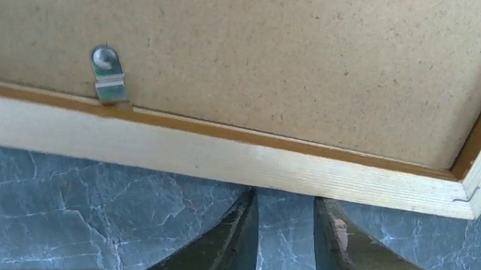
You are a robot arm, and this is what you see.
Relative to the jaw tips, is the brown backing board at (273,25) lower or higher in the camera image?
higher
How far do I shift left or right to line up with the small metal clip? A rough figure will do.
left 48mm
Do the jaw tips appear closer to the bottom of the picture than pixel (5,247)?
no
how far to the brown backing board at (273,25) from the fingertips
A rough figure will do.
65mm
